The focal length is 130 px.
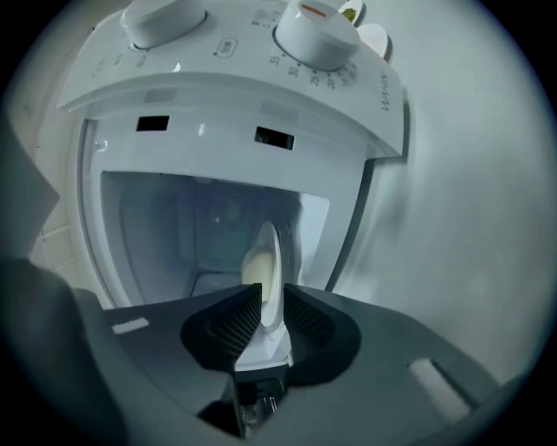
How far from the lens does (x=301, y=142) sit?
80mm

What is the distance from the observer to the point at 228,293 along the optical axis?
78 mm

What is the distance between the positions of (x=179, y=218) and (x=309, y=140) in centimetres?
31.1

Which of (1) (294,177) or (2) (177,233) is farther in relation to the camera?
(2) (177,233)

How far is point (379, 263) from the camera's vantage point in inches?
3.84

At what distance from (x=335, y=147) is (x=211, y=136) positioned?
0.086 meters

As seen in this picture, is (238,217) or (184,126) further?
(238,217)

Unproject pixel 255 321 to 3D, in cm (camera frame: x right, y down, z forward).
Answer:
(-1.7, 8.0, 8.9)

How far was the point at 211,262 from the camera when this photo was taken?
0.370m

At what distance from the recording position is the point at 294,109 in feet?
0.194

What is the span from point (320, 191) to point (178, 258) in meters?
0.325

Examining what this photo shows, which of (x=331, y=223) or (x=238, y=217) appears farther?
(x=238, y=217)

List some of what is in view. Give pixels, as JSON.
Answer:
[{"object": "control knobs", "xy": [314, 26]}, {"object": "plate", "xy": [276, 270]}]

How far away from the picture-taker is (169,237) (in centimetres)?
22.3

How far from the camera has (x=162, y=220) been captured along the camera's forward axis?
0.645 feet

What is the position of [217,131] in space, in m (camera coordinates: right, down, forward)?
(-0.036, -0.054, 0.066)

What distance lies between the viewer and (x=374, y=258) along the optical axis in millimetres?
104

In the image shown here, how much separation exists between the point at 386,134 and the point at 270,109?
76 millimetres
